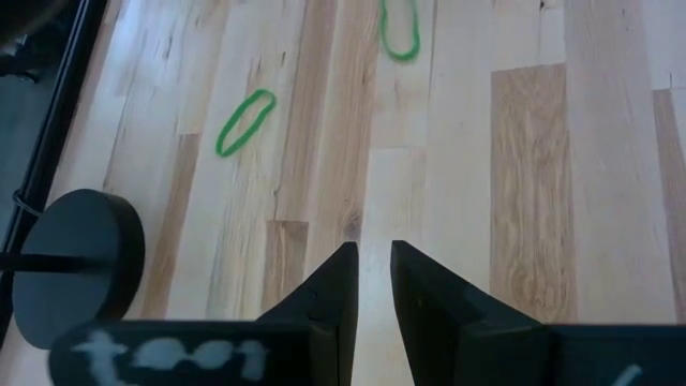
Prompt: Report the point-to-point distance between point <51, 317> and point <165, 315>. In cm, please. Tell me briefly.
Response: The distance from point <51, 317> to point <165, 315> is 11.4 cm.

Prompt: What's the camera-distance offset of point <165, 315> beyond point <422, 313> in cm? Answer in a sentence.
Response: The difference in camera distance, point <165, 315> minus point <422, 313>, is 22.8 cm.

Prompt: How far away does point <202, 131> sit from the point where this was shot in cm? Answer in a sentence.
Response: The distance from the camera to point <202, 131> comes out to 34.4 cm.

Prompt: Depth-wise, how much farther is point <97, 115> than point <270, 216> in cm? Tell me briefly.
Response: Relative to point <270, 216>, point <97, 115> is further back by 13.2 cm.

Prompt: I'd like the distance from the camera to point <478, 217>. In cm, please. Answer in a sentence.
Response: In this image, the depth of point <478, 217> is roughly 22.8 cm.

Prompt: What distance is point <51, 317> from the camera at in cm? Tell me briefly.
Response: The photo places point <51, 317> at a depth of 31.8 cm.

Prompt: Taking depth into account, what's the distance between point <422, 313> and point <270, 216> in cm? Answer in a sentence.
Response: A straight line from point <422, 313> to point <270, 216> would be 22.7 cm long.

